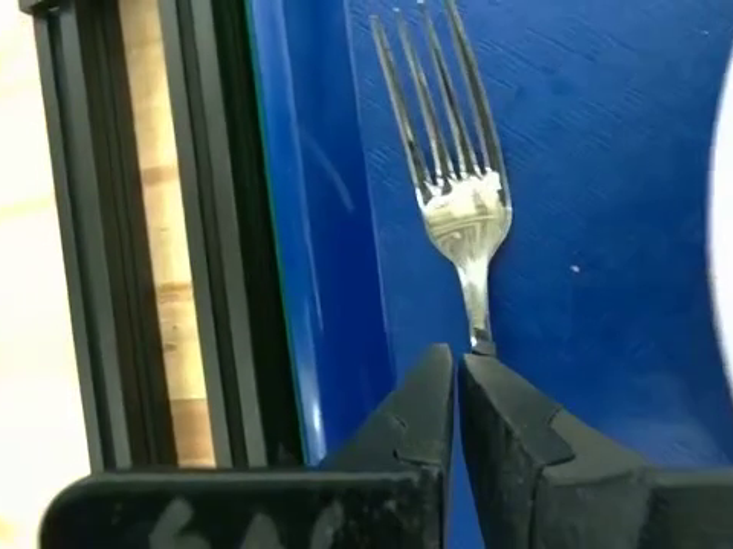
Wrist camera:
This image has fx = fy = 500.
Input: Quick one: depth of the fork near column 469, row 223? I need it in inches. Format: JSON
Output: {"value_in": 5.5}
Input: Tell me if the spot at column 555, row 295 is farther away than the spot at column 54, row 310. Format: JSON
Output: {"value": false}
Input: What's the camera depth reading for the spot at column 632, row 435? I need it in inches. Format: JSON
Output: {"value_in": 5.1}
Input: From the spot at column 632, row 435, how far is the fork near column 469, row 223? I need it in inches. Format: JSON
Output: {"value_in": 2.9}
